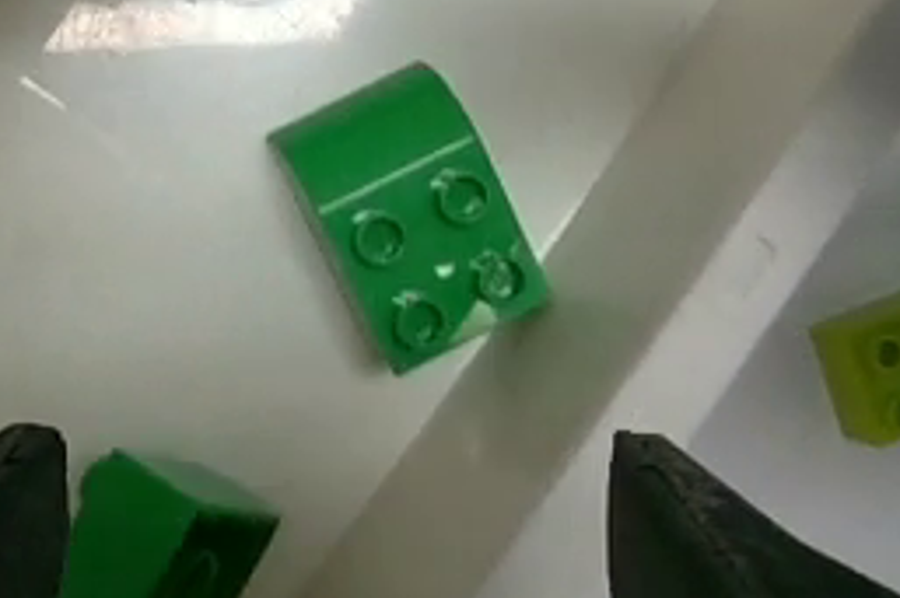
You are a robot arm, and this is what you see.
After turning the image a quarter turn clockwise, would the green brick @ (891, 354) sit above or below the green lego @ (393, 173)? below
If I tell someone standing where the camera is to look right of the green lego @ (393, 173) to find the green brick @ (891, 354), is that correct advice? yes
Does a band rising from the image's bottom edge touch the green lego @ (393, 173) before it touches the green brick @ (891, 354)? no
